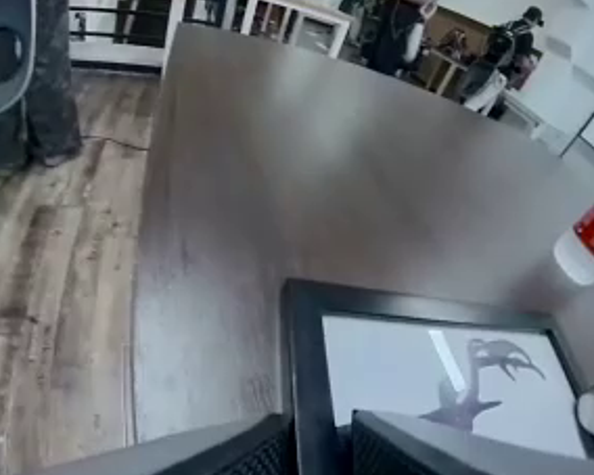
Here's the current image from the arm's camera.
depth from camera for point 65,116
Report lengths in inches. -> 43.8 inches.
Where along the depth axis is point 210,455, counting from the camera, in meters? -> 0.074 meters.
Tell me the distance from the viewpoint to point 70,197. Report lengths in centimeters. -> 112.4 centimeters.
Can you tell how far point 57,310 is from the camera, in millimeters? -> 818 millimeters.
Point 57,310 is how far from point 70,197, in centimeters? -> 51.5 centimeters.
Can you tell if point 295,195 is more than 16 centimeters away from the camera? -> Yes.
